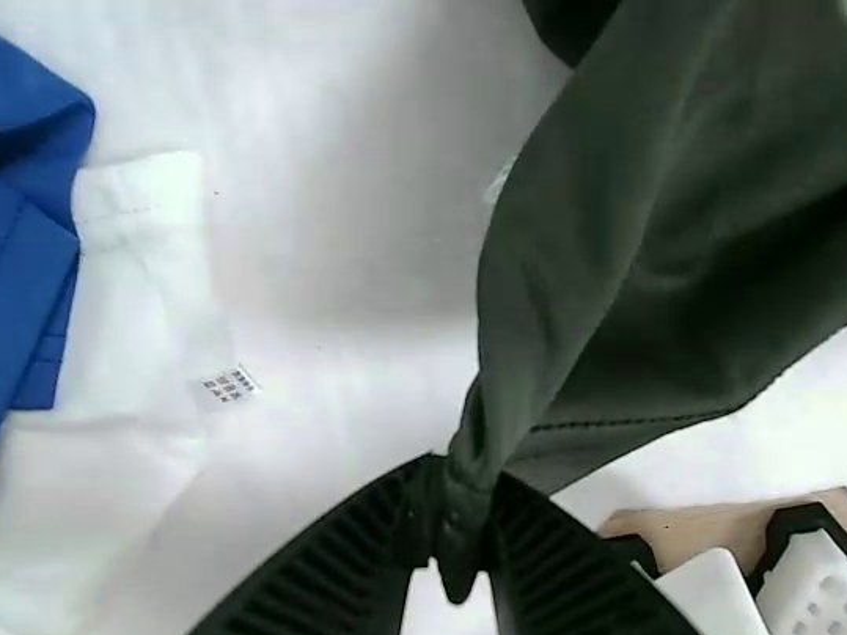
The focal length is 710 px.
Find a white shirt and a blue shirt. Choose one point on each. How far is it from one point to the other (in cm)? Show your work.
White shirt: pixel (121, 379), depth: about 17.1 cm
Blue shirt: pixel (27, 175), depth: about 15.6 cm
Gap across the image: about 4.7 cm
Depth gap = 17.1 - 15.6 = 1.5 cm
Straight-line distance = sqrt(gap across the image^2 + depth gap^2) = sqrt(4.7^2 + 1.5^2) = 4.9 cm
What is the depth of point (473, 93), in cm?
16.2
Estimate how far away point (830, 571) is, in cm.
20.0
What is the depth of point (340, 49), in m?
0.158
